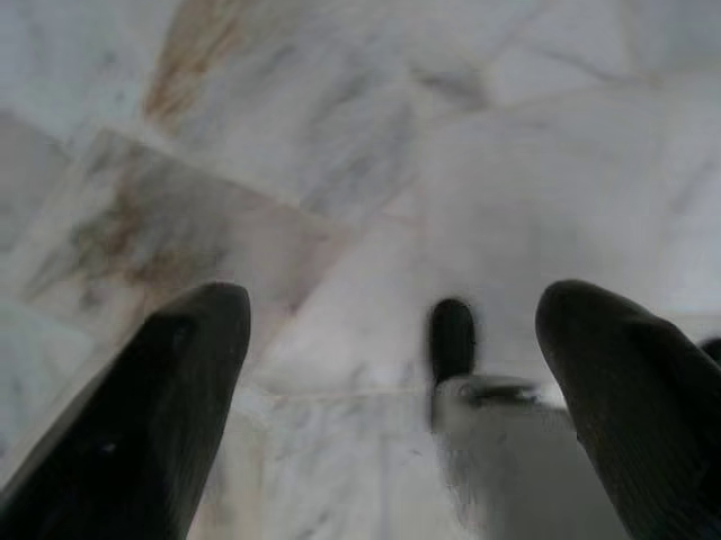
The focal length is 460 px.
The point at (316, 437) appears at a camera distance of 69.8 cm.
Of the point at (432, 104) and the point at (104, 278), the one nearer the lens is the point at (432, 104).
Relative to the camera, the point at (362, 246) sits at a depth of 67.8 cm.
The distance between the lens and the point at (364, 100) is 67.3 cm.
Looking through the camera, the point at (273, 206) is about 69.6 cm away.
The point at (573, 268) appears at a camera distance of 63.7 cm.
